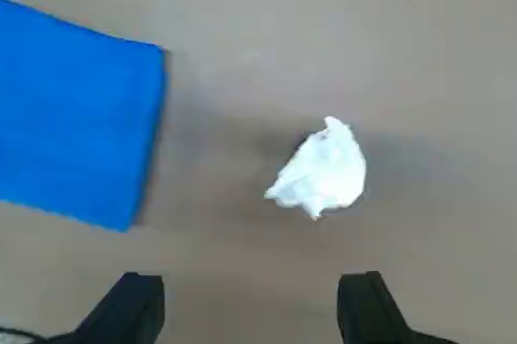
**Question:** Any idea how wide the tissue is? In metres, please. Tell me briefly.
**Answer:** Maybe 0.074 metres.

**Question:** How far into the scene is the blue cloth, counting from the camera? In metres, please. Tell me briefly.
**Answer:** Estimated at 0.378 metres.

